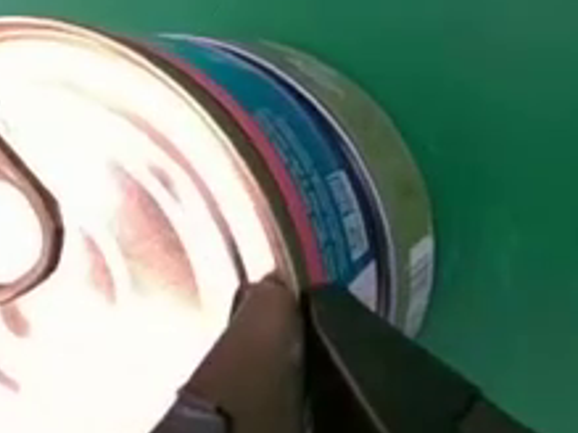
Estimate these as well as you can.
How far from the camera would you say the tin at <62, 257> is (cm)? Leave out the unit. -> 10.9
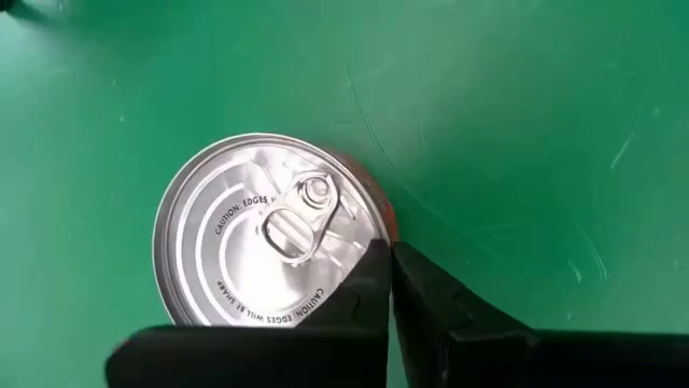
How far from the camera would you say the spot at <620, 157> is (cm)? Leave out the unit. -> 11.4
